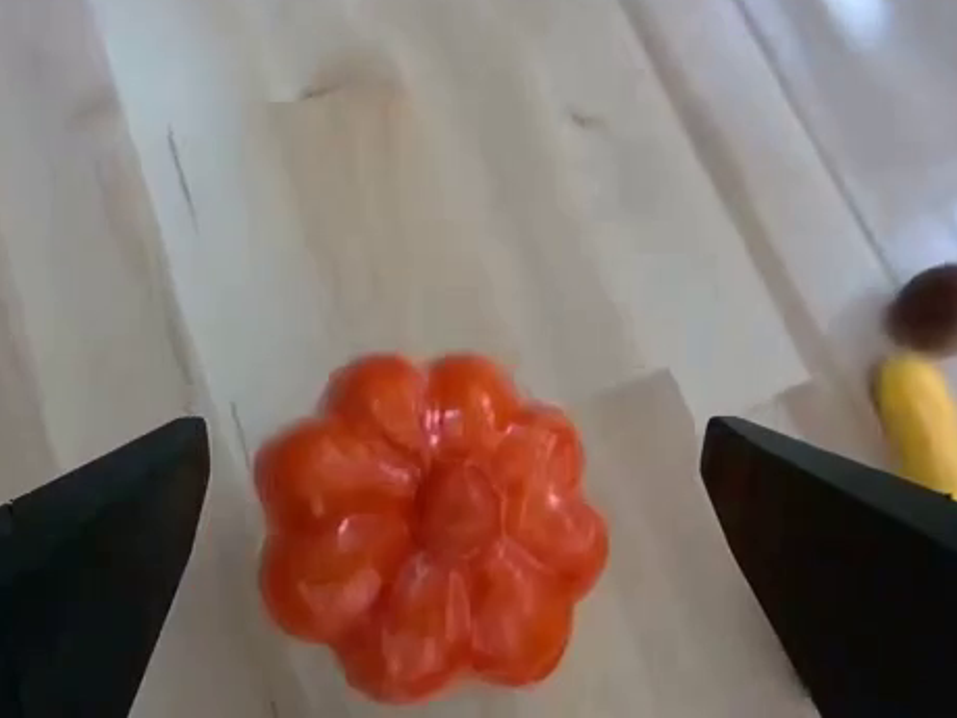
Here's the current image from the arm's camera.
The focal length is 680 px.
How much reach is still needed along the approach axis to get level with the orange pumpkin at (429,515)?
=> 1.9 cm.
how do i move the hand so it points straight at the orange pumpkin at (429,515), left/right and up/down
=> Left by 0.6 cm, then down by 2.5 cm.
